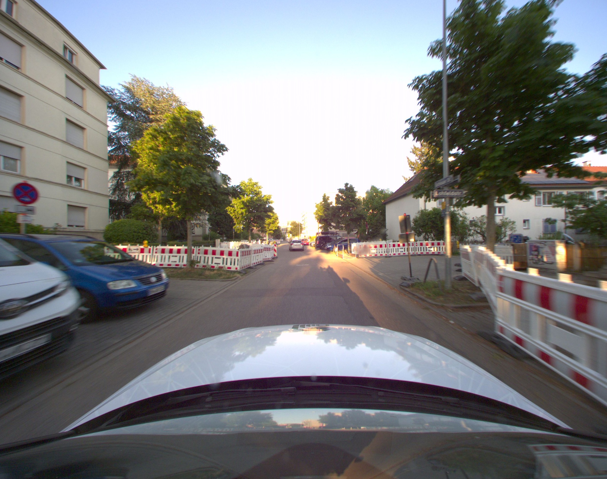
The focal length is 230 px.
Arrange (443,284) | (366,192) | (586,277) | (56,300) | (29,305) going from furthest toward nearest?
1. (366,192)
2. (443,284)
3. (586,277)
4. (56,300)
5. (29,305)

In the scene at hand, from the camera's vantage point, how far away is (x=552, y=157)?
5.94 metres

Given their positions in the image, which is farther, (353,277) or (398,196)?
(398,196)

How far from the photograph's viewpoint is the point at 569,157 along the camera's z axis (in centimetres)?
628

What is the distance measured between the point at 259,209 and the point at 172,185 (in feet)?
37.4

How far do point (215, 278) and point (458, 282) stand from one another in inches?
324

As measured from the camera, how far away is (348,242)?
23751 millimetres

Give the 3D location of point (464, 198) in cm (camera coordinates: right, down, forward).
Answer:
(463, -114, 670)

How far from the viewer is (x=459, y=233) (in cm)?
1715

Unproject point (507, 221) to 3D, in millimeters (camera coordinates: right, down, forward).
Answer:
(15537, -1299, 17711)

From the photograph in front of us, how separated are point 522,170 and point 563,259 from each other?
442 centimetres

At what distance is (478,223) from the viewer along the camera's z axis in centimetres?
1866

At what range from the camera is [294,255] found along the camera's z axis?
21.8 meters

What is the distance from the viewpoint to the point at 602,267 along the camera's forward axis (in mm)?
4453

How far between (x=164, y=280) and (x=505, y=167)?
9766 millimetres

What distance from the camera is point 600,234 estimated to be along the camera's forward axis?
18.6 m

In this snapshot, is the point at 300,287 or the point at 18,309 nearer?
the point at 18,309

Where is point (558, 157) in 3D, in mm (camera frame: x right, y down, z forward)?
(7192, -2293, 6505)

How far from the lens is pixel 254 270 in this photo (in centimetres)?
1168

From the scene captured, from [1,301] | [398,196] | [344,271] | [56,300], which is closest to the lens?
[1,301]

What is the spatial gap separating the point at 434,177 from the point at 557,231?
64.1 ft

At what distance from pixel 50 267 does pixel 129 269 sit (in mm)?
1882

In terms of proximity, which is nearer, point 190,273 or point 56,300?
point 56,300
